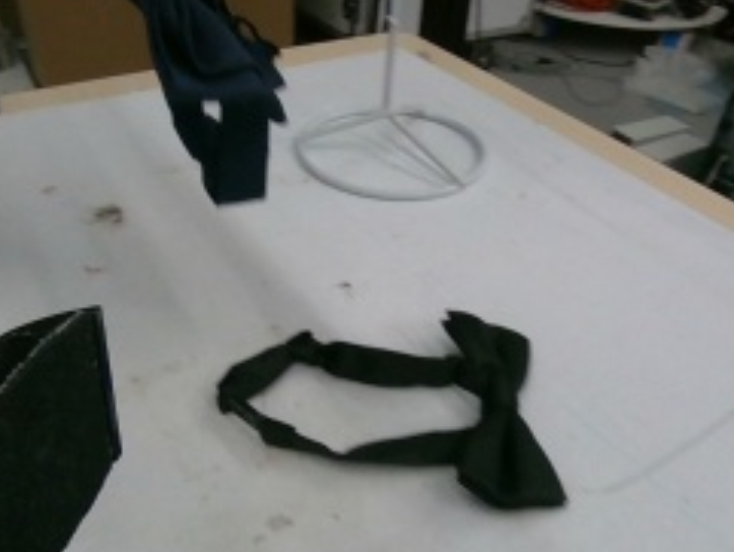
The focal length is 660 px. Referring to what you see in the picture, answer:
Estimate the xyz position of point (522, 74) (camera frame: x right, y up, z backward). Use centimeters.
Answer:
(56.9, 73.7, -247.3)

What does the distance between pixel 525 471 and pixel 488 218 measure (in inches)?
7.91

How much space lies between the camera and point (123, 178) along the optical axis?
437 millimetres

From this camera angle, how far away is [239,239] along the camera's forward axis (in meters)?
0.386

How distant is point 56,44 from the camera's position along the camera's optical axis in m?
1.627

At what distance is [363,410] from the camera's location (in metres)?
0.287

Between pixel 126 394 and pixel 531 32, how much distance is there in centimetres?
280.9

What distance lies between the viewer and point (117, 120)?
0.505m

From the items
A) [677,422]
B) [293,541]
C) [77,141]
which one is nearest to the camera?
[293,541]

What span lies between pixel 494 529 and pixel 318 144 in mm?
320

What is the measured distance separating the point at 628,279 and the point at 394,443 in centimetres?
18.8

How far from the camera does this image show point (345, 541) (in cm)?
23.7

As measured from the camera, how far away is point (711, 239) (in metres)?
0.413

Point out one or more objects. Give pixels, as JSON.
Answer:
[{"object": "black bow tie", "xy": [427, 404]}]

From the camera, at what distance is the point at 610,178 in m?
0.472

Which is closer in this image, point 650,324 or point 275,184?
point 650,324

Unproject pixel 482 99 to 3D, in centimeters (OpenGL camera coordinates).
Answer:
(9.8, 15.0, -57.3)

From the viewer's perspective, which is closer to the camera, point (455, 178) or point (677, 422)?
point (677, 422)
